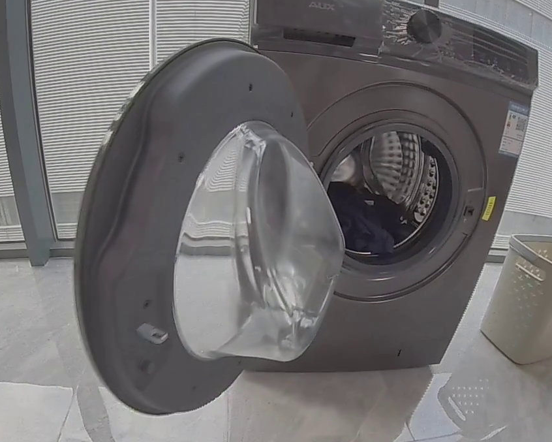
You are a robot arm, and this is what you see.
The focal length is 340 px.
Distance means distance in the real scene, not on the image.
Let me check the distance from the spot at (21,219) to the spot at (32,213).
Roughly 5.9 cm.
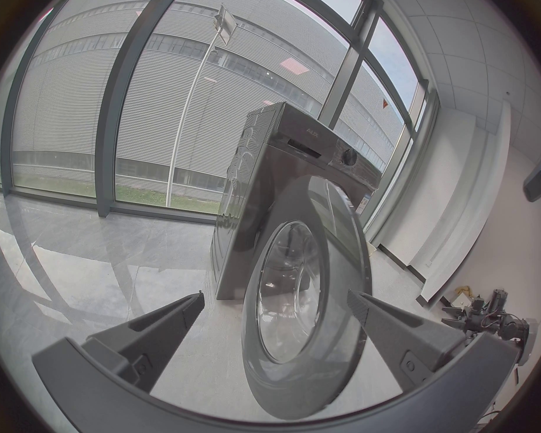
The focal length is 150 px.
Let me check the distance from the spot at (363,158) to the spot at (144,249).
Roughly 117.8 cm.
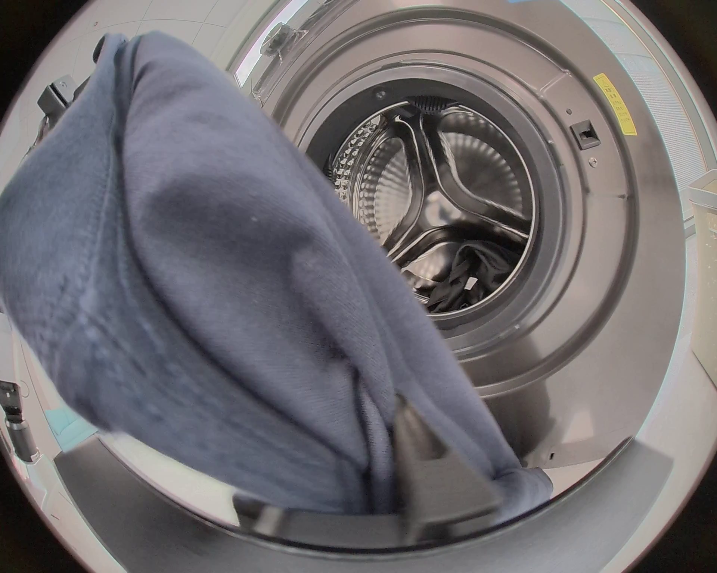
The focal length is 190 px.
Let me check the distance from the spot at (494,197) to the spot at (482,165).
Roughly 7.3 cm.
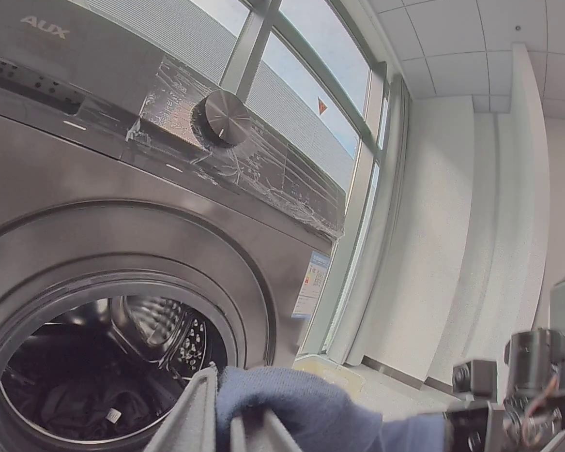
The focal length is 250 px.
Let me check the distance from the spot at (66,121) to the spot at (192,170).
Roughly 11.8 cm.
